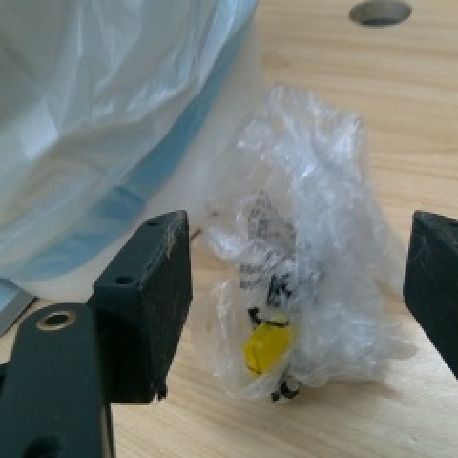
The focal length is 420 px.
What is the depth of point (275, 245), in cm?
15.0
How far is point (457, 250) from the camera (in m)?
0.08
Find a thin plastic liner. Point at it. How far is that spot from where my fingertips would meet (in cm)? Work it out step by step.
Where the fingertips would meet: pixel (297, 253), depth ≈ 11.2 cm
Thin plastic liner: pixel (296, 231), depth ≈ 14.7 cm
Ahead = object depth - fingertip depth = 14.7 - 11.2 = 3.5 cm
Right of the fingertips ≈ 0.3 cm
Down from the fingertips ≈ -0.5 cm
Distance = √(ahead² + right² + down²) = √(3.5² + 0.3² + (-0.5)²) = 3.5 cm
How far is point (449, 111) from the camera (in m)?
0.25
